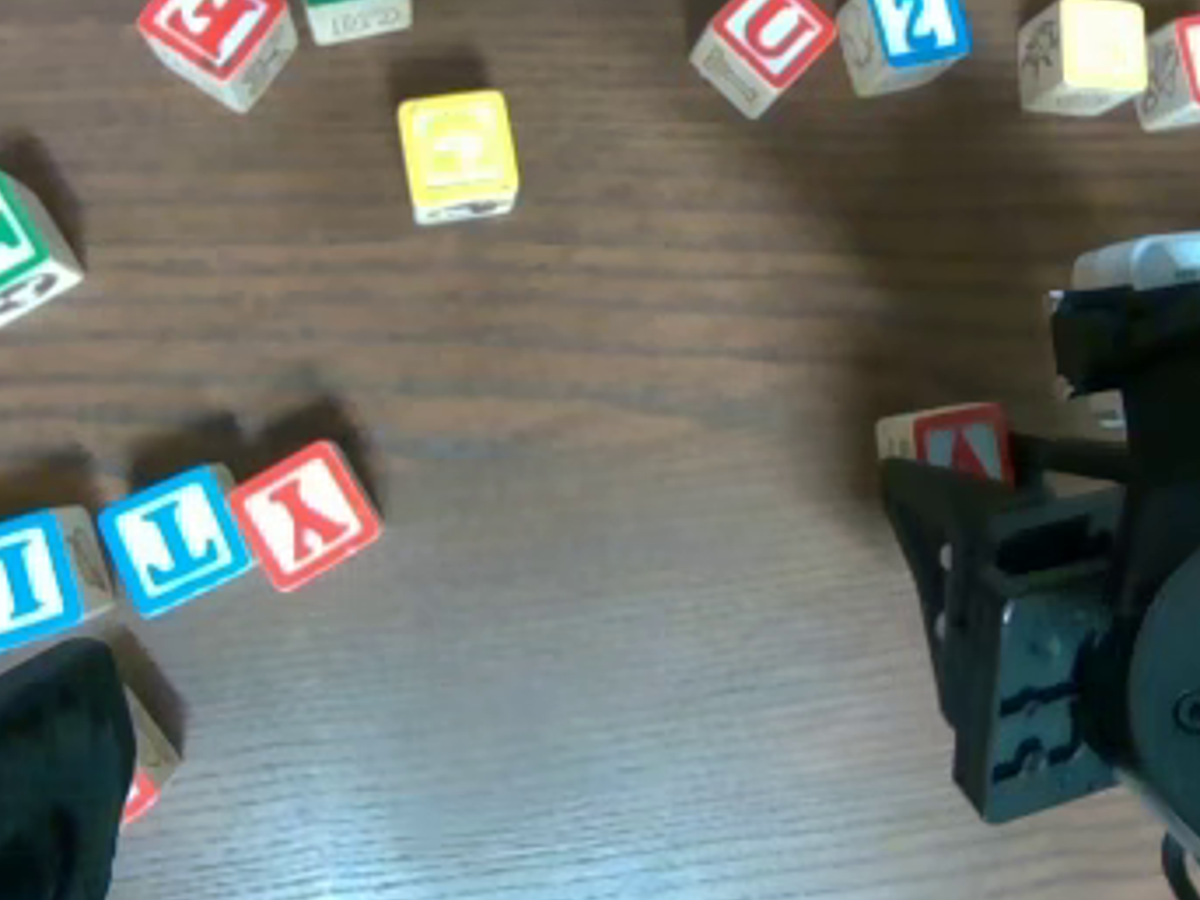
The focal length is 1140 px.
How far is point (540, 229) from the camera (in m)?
0.355
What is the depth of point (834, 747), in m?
0.352
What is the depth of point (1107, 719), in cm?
24.9
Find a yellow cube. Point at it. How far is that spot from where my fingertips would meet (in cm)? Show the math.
Where the fingertips would meet: at (661, 708), depth ≈ 9.5 cm
Yellow cube: at (460, 145), depth ≈ 32.2 cm
Ahead = object depth - fingertip depth = 32.2 - 9.5 = 22.7 cm
Right of the fingertips ≈ -5.9 cm
Down from the fingertips ≈ -7.9 cm
Total distance = sqrt(ahead^2 + right^2 + down^2) = sqrt(22.7^2 + (-5.9)^2 + (-7.9)^2) = 24.7 cm
